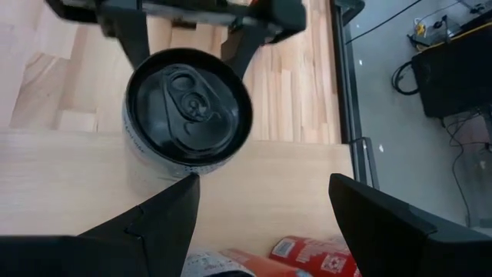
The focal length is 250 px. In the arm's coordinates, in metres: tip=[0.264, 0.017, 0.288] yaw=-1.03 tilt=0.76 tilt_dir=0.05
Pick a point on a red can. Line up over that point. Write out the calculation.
Red can: at (324, 258)
Spot straight below the gripper: (190, 200)
Gap right in the image ≈ 0.096 m
Gap up in the image ≈ -0.047 m
Image right, in the arm's axes = (cos(yaw), sin(yaw)) = (cos(-1.03), sin(-1.03)) = (0.515, -0.857)
Image up, in the arm's axes = (-sin(yaw), cos(yaw)) = (0.857, 0.515)
Move = gap right * image right + gap up * image up = 0.096 * (0.515, -0.857) + (-0.047) * (0.857, 0.515) = (0.009, -0.106) m
Target = tip + move = (0.264, 0.017) + (0.009, -0.106) = (0.273, -0.089) m
Distance to move = sqrt(0.009^2 + (-0.106)^2) = 0.106 m
Lined up to begin with (within 0.02 m)? 0.106 >= 0.02, so no
